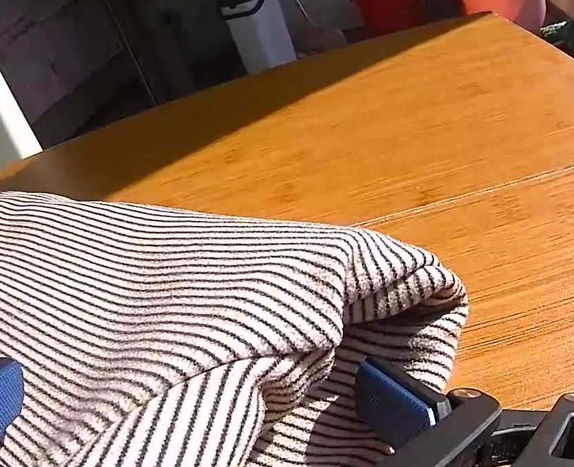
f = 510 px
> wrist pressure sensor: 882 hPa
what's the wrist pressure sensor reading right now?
the wrist pressure sensor reads 882 hPa.
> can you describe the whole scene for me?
a striped light and dark cloth lies bunched up on a sunlit wooden table, with gripper fingers with blue pads at the bottom and left edges. a shadow falls across the far part of the table. behind it there's a dim area with a white object and some red things near the top right.
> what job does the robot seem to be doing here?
handling or folding striped cloth
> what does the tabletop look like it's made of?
it looks like it's made of wood, maybe bamboo.
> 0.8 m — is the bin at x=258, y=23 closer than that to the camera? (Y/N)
N
